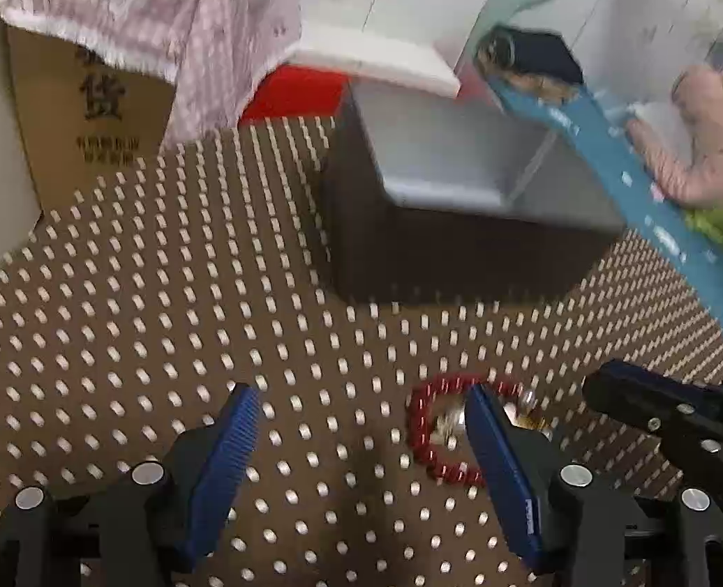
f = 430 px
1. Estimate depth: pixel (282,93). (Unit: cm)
109.8 centimetres.
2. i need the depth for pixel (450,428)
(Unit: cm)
17.7 centimetres.
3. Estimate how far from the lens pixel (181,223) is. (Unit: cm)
20.4 centimetres.
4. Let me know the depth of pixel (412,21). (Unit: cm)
128.9 centimetres.
